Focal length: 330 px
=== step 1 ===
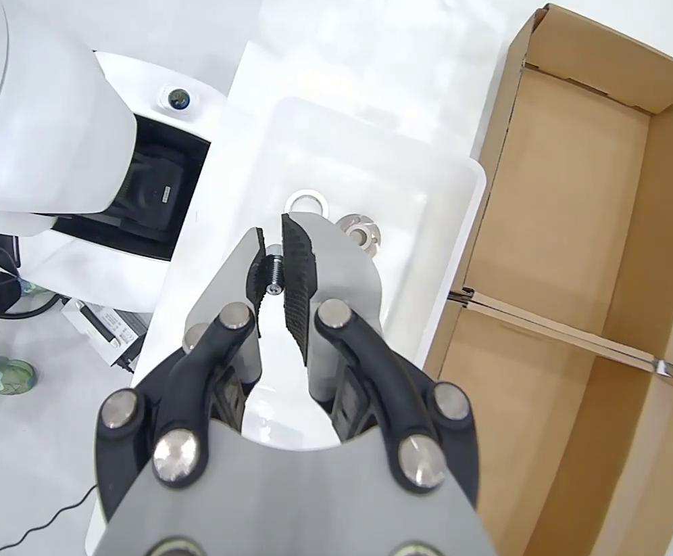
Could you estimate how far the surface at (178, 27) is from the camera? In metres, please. 0.931 metres
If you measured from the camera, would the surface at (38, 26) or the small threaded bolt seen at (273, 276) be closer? the small threaded bolt seen at (273, 276)
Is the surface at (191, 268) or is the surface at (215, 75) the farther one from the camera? the surface at (215, 75)
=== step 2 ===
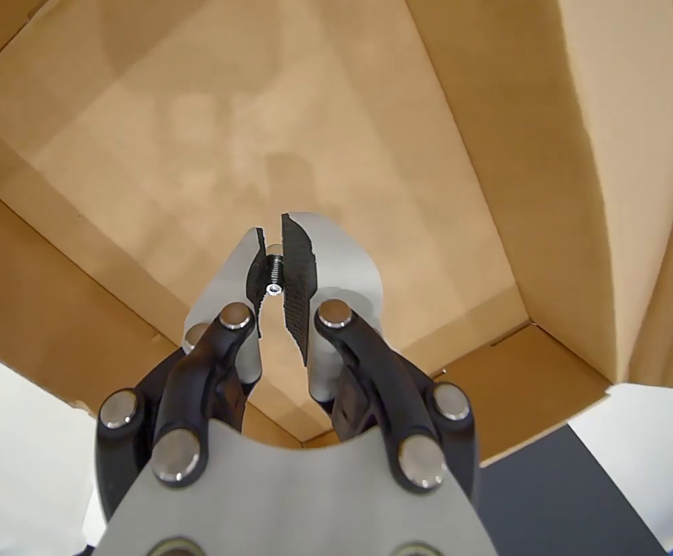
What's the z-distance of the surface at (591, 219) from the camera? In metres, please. 0.131 metres
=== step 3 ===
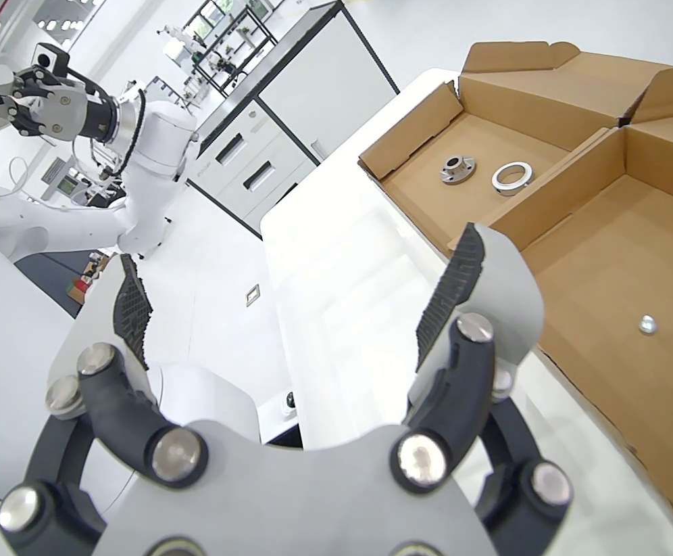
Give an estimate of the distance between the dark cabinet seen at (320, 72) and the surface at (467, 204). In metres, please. 0.733 metres
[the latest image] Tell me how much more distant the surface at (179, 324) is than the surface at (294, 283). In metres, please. 1.923 metres
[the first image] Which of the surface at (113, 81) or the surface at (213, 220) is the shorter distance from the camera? the surface at (213, 220)
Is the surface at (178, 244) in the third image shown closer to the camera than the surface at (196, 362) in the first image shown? nope
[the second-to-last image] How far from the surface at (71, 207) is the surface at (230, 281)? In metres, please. 0.106 metres
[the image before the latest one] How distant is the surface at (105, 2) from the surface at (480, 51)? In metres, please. 0.144 metres
